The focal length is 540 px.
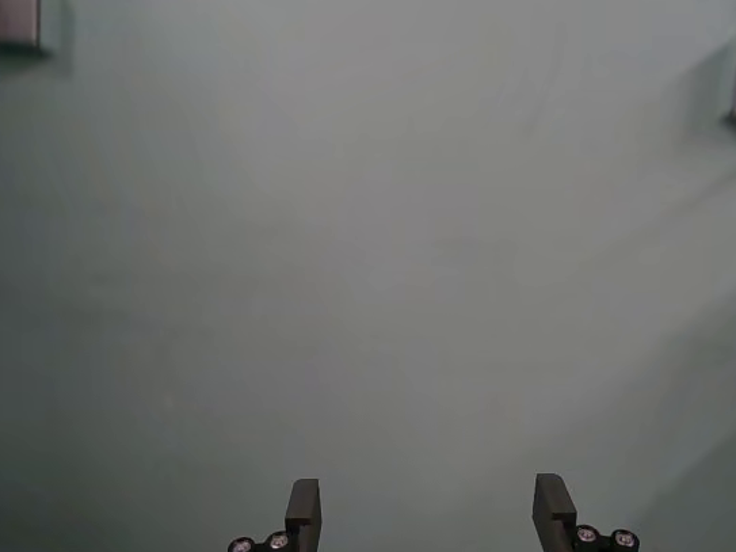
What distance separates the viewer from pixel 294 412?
2.254 ft

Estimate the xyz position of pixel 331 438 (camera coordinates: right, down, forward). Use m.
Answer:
(-0.047, 0.211, 0.684)

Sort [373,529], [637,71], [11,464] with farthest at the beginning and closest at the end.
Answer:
[11,464] → [373,529] → [637,71]

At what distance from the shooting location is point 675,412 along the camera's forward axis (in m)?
0.644

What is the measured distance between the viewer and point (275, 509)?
70.0 centimetres

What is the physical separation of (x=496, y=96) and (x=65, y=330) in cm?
62.6

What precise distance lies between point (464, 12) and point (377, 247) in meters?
0.295

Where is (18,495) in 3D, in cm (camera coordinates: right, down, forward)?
(-48.2, 30.4, 73.9)

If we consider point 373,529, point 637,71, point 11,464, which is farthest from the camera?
point 11,464

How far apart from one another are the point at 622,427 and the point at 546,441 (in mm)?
97

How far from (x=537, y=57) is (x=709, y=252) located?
315 millimetres

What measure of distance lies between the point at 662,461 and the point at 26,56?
3.117 ft

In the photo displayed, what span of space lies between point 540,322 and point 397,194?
0.235 m

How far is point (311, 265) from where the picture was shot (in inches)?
26.46

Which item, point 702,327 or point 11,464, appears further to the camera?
point 11,464

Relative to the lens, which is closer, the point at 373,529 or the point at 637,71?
the point at 637,71

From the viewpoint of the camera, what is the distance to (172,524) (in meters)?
0.717

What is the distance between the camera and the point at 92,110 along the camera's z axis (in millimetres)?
689

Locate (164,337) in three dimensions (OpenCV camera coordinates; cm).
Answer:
(-26.3, 8.0, 70.0)

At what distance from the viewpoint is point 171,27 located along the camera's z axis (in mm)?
670

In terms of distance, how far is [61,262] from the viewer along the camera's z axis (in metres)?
0.708

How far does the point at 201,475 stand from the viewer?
707mm
